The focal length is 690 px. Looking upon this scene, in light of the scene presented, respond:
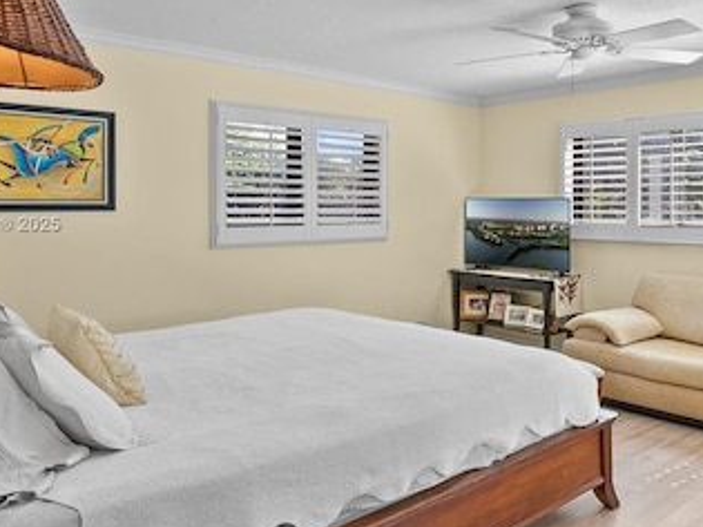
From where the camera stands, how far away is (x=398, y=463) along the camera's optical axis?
92.0 inches

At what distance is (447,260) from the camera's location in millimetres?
6368

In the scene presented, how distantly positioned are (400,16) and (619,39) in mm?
1245

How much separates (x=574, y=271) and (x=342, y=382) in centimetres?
370

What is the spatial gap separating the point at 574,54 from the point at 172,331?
2.66 m

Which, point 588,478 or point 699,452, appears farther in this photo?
point 699,452

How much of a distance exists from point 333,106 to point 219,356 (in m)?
2.77

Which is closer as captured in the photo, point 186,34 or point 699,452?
point 699,452

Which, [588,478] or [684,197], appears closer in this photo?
[588,478]

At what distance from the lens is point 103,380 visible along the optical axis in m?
2.58

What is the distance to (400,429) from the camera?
7.77 ft

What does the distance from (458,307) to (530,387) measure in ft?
10.5

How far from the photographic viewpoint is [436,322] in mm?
6316

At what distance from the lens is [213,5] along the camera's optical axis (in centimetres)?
384

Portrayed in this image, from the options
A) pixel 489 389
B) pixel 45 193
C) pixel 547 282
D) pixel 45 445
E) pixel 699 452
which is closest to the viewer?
pixel 45 445

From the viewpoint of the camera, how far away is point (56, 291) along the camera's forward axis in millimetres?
4519

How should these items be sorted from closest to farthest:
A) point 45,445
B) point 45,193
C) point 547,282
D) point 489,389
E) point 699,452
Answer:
point 45,445
point 489,389
point 699,452
point 45,193
point 547,282

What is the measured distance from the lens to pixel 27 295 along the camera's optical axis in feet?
14.6

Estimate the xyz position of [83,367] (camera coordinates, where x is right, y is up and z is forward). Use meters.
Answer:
(-0.88, -0.35, 2.61)

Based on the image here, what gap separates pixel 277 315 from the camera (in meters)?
4.30

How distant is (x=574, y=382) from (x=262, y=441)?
1.46 meters

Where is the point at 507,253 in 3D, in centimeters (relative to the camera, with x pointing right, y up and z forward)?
(135, 9, 576)

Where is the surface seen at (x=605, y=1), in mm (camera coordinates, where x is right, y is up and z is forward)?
(1314, 1362, 3328)
